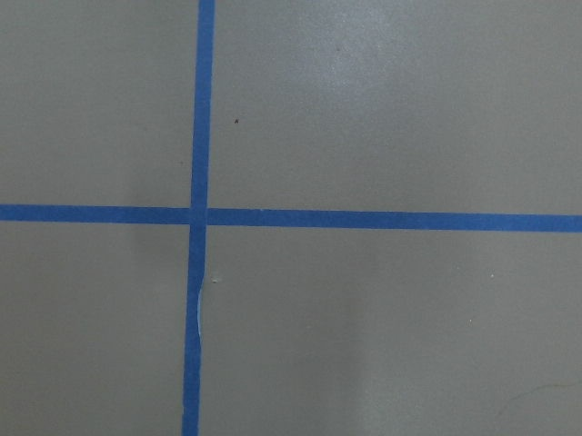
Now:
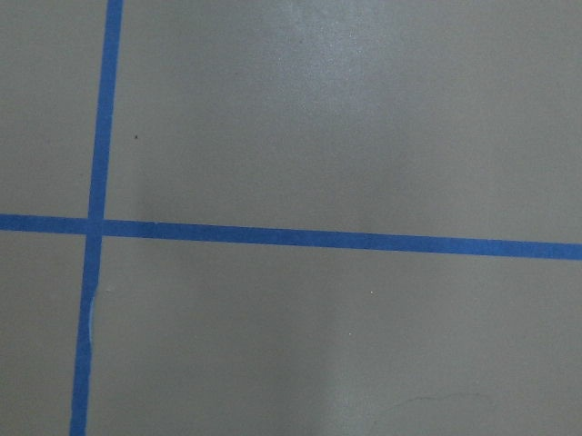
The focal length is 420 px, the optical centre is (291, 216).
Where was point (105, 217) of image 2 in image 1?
[209, 206]
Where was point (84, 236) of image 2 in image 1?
[188, 226]
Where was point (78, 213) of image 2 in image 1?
[181, 202]
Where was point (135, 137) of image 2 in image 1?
[235, 123]
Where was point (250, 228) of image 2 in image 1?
[358, 212]
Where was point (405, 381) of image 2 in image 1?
[529, 368]
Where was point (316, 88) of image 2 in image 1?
[422, 63]
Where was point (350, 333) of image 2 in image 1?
[469, 319]
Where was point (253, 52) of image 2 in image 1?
[353, 28]
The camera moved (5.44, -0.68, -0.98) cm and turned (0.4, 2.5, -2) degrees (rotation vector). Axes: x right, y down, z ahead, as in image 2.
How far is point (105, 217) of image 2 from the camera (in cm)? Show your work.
Match in image 1: (209, 206)
Lens distortion: small
With the camera's turn undone = (209, 206) rotated by (-0.4, -2.5, 2) degrees = (190, 206)
Disparity in x = 190 − 105 = 85 px
Pixels from centre = 190 − 291 = -101 px
Depth = (focal length × move right − pixels from centre × move ahead) ÷ disparity = (420 × 5.44 − (-101) × (-0.98)) ÷ 85 = (2284.8 − 98.98) ÷ 85 = 2185.82 ÷ 85 = 25.7 cm
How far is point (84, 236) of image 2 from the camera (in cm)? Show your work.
Match in image 1: (188, 226)
Lens distortion: small
With the camera's turn undone = (188, 226) rotated by (-0.4, -2.5, 2) degrees = (168, 225)
Disparity in x = 168 − 84 = 84 px
Pixels from centre = 168 − 291 = -123 px
Depth = (focal length × move right − pixels from centre × move ahead) ÷ disparity = (420 × 5.44 − (-123) × (-0.98)) ÷ 84 = (2284.8 − 120.54) ÷ 84 = 2164.26 ÷ 84 = 25.8 cm
